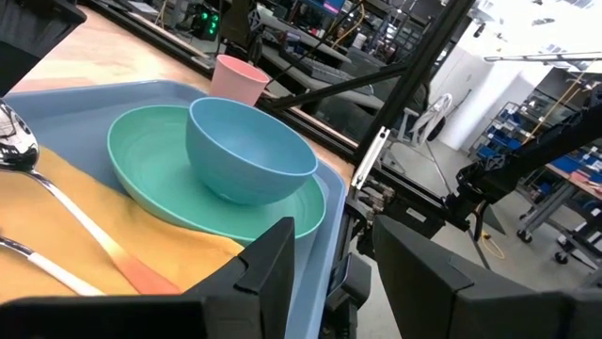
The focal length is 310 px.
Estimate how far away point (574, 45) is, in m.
3.890
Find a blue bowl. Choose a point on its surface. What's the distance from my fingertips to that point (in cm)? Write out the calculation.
Where the fingertips would meet: pixel (331, 226), depth ≈ 11.0 cm
Blue bowl: pixel (250, 150), depth ≈ 39.1 cm
Forward = object depth − fingertip depth = 39.1 − 11.0 = 28.1 cm
Right of the fingertips ≈ -7.8 cm
Down from the fingertips ≈ -4.8 cm
Total distance = √(forward² + right² + down²) = √(28.1² + (-7.8)² + (-4.8)²) = 29.6 cm
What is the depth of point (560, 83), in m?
4.540
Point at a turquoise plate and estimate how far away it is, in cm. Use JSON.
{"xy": [179, 203], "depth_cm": 29.8}
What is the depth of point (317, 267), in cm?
30.4
